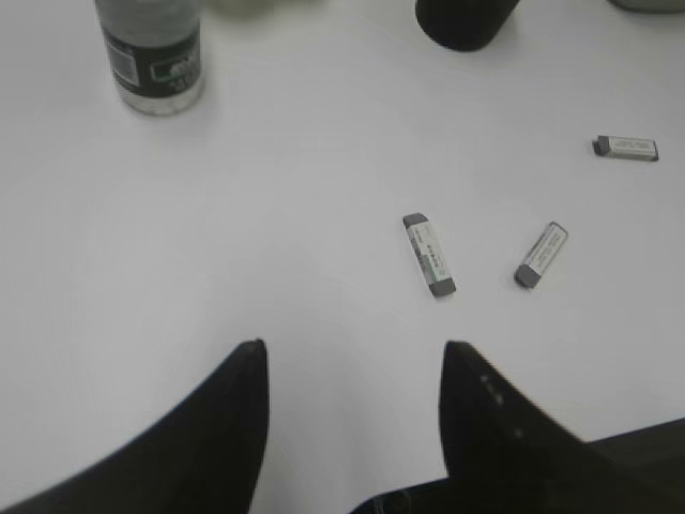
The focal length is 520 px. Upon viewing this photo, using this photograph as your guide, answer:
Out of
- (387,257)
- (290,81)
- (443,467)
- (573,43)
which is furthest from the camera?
(573,43)

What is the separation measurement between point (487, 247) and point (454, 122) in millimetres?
108

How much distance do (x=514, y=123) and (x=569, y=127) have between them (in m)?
0.052

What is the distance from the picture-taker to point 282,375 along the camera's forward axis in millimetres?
329

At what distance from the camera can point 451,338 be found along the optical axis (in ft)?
1.191

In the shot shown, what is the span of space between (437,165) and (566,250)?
0.119 m

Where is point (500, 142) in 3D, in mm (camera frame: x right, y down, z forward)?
(129, -79, 431)

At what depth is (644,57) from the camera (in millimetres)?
505

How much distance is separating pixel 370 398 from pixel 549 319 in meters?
0.148

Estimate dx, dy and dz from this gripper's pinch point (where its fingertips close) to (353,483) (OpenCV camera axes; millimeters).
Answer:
(4, 114, 197)

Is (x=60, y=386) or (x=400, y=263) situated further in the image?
(x=400, y=263)

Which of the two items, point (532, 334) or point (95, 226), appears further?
point (532, 334)

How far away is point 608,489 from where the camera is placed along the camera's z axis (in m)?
0.066

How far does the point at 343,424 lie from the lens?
0.327 m

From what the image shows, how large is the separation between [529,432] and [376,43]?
408 mm

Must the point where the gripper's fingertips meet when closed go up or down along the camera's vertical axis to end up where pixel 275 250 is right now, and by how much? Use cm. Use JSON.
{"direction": "up", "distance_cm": 2.5}

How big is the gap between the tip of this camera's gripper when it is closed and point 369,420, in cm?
22.7

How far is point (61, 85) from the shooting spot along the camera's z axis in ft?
1.194

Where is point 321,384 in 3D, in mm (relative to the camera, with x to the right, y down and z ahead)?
(-13, 92, 332)

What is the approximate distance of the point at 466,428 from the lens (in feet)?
0.324

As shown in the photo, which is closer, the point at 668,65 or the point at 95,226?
the point at 95,226

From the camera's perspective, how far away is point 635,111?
47.7 cm

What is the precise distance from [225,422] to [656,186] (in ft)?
1.542

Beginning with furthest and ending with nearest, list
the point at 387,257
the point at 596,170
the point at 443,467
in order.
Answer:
the point at 596,170 > the point at 387,257 > the point at 443,467

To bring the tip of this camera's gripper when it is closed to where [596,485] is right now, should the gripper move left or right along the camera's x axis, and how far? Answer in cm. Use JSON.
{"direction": "right", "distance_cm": 3.0}

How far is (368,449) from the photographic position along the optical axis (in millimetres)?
326

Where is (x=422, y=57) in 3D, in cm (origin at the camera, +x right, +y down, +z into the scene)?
(6.7, -15.3, 44.5)
